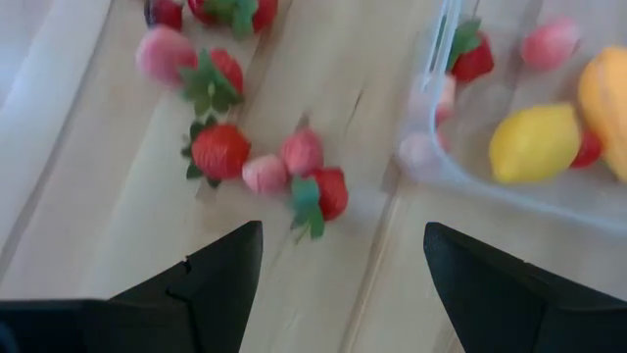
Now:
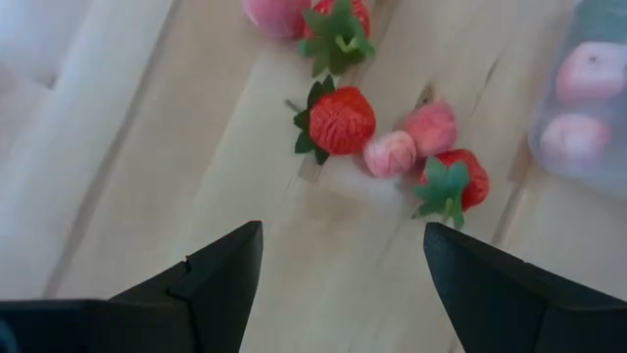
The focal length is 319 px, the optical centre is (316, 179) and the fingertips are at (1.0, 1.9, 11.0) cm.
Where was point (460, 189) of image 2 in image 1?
[316, 203]
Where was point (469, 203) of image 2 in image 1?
[330, 214]
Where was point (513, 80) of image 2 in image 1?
[377, 106]
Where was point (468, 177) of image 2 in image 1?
[319, 193]
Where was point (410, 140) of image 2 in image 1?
[278, 163]
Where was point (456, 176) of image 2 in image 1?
[311, 190]
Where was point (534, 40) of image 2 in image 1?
[392, 73]
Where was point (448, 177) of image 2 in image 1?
[303, 194]
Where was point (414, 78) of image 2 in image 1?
[293, 108]
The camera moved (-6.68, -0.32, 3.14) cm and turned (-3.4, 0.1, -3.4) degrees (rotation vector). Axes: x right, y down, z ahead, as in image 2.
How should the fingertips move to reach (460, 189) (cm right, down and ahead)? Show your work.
In image 1: (316, 203)
Lens distortion: small
With the camera's turn undone = (316, 203) rotated by (3.4, -0.1, 3.4) degrees = (315, 184)
Parallax in x = 315 − 460 = -145 px
Pixels from centre = 315 − 316 = -1 px
Depth = (focal length × move right − pixels from centre × move ahead) ÷ parallax = (319 × (-6.68) − (-1) × 3.14) ÷ (-145) = (-2130.92 − (-3.14)) ÷ (-145) = -2127.78 ÷ (-145) = 14.7 cm
Right of the camera = (x − centre x) × depth ÷ focal length = (460 − 316) × 14.7 ÷ 319 = 6.6 cm
Down from the camera = (y − centre y) × depth ÷ focal length = (189 − 179) × 14.7 ÷ 319 = 0.5 cm
Offset = (right, down, depth) − fingertips = (6.6, 0.5, 14.7) − (1.0, 1.9, 11.0) = (5.6, -1.4, 3.7) cm
If I closed now, would that point be between the fingertips? no
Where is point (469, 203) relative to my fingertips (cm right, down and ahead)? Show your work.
In image 1: (330, 214)
Lens distortion: small
With the camera's turn undone = (330, 214) rotated by (3.4, -0.1, 3.4) degrees = (328, 196)
Parallax in x = 328 − 469 = -141 px
Pixels from centre = 328 − 316 = 12 px
Depth = (focal length × move right − pixels from centre × move ahead) ÷ parallax = (319 × (-6.68) − 12 × 3.14) ÷ (-141) = (-2130.92 − 37.68) ÷ (-141) = -2168.6 ÷ (-141) = 15.4 cm
Right of the camera = (x − centre x) × depth ÷ focal length = (469 − 316) × 15.4 ÷ 319 = 7.4 cm
Down from the camera = (y − centre y) × depth ÷ focal length = (203 − 179) × 15.4 ÷ 319 = 1.2 cm
Offset = (right, down, depth) − fingertips = (7.4, 1.2, 15.4) − (1.0, 1.9, 11.0) = (6.4, -0.7, 4.4) cm
If I closed now, would that point be between the fingertips? no
